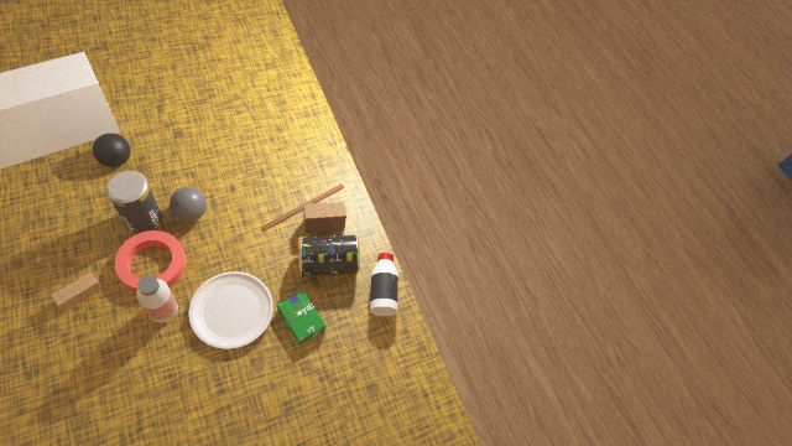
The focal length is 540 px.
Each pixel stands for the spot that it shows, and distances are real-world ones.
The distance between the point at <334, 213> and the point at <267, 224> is 13.8cm.
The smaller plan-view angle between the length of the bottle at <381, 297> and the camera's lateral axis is 89°.
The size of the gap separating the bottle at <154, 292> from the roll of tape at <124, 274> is 0.9cm.
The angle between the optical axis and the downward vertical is 31°.
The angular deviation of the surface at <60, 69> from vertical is 90°.
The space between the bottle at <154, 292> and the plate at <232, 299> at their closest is 2.2cm.
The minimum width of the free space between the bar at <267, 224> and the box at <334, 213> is 1.9cm.
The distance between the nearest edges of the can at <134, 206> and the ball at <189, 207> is 1.9cm.
